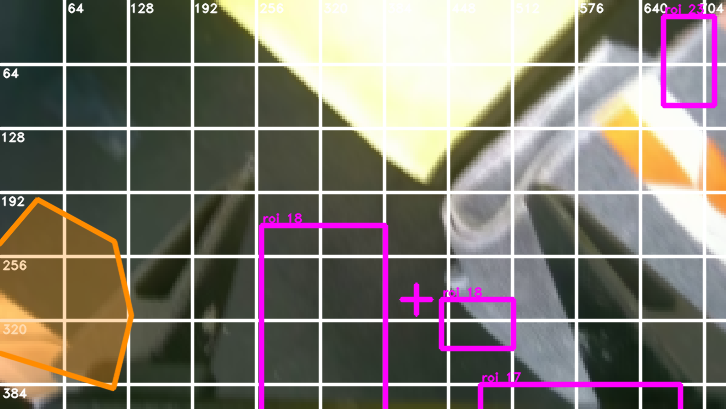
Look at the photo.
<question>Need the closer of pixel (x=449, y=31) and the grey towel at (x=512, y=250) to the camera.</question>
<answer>grey towel at (x=512, y=250)</answer>
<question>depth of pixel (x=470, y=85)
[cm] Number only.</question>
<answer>20.1</answer>
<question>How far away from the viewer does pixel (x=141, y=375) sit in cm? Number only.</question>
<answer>6.2</answer>
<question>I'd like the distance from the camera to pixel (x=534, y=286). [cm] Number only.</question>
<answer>16.9</answer>
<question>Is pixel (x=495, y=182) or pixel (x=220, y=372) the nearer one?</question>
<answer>pixel (x=495, y=182)</answer>
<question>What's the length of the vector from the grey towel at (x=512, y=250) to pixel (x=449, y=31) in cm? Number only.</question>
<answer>12.1</answer>
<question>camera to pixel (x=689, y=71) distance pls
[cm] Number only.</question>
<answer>16.4</answer>
